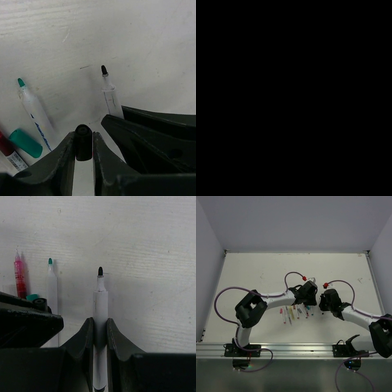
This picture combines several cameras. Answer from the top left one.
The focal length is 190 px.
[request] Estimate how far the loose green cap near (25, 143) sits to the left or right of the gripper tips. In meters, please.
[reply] left 0.055 m
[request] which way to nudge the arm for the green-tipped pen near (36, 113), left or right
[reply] left
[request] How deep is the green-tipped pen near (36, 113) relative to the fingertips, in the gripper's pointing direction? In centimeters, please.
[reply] about 2.4 cm
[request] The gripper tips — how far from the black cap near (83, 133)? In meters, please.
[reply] about 0.021 m
